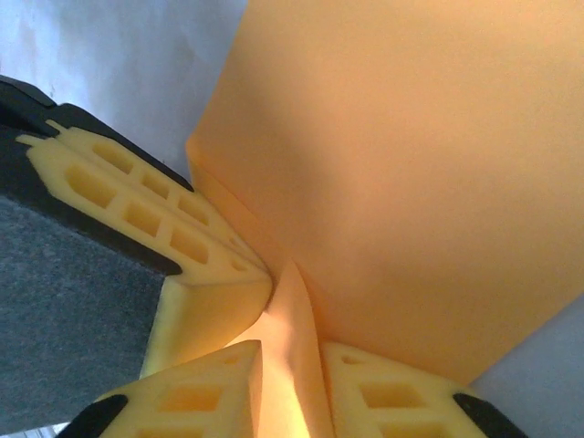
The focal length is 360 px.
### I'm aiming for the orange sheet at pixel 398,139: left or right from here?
right

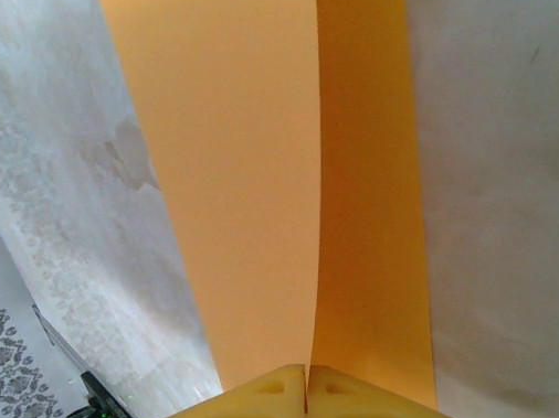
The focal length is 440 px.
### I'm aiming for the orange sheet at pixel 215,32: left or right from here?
left

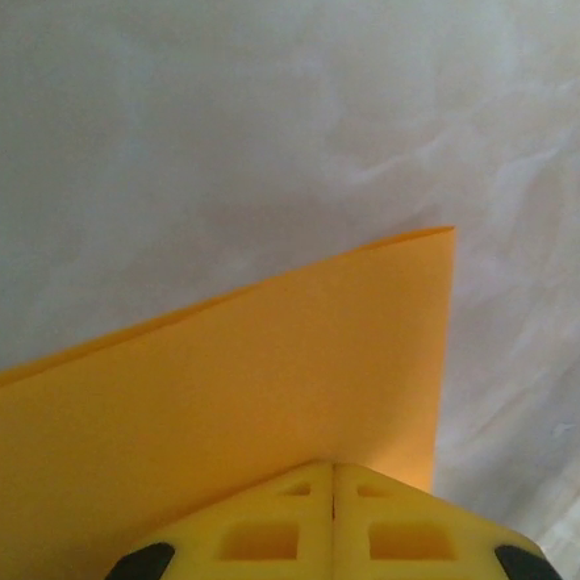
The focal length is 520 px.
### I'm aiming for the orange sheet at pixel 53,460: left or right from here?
left

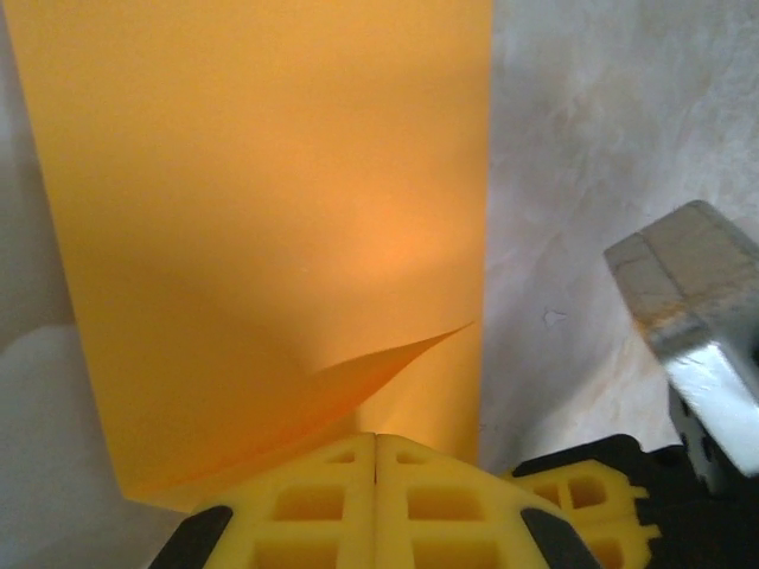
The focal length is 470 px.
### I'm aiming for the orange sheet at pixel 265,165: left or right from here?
left

